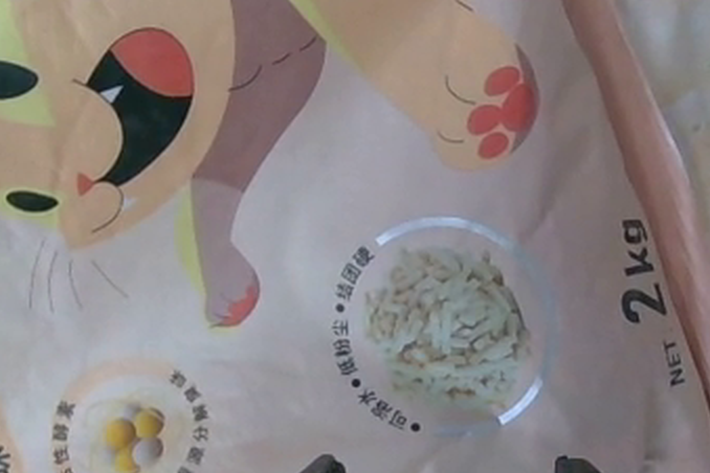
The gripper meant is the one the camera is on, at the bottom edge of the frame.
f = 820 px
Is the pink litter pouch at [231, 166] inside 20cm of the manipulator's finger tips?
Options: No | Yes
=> Yes
